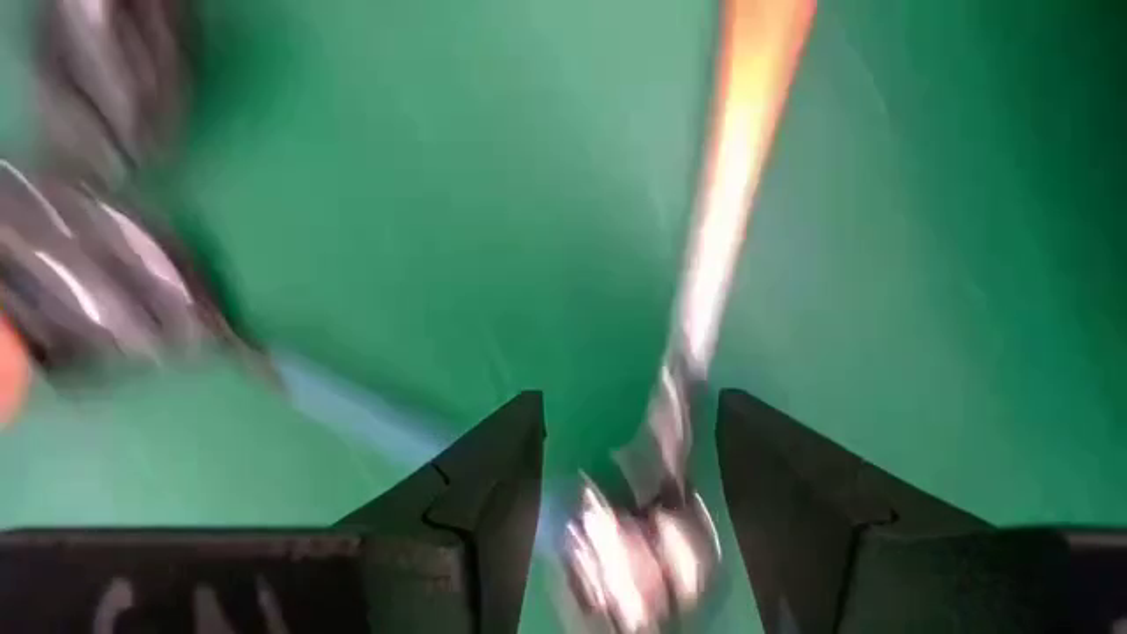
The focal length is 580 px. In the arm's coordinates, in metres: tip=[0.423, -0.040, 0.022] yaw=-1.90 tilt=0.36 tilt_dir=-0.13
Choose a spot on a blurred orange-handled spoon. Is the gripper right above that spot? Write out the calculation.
Blurred orange-handled spoon: pixel (696, 298)
Going straight down, the gripper lands at: (623, 402)
Offset right in the image ≈ 0.016 m
Offset up in the image ≈ 0.024 m
Image right, in the arm's axes = (cos(yaw), sin(yaw)) = (cos(-1.90), sin(-1.90)) = (-0.323, -0.946)
Image up, in the arm's axes = (-sin(yaw), cos(yaw)) = (0.946, -0.323)
Move = offset right · image right + offset up · image up = 0.016 · (-0.323, -0.946) + 0.024 · (0.946, -0.323) = (0.018, -0.023) m
New position = tip + move = (0.423, -0.040) + (0.018, -0.023) = (0.441, -0.063) m
Length of the move = √(0.018² + (-0.023)²) = 0.029 m
Lined up (within 0.02 m)? 0.029 ≥ 0.02, so no
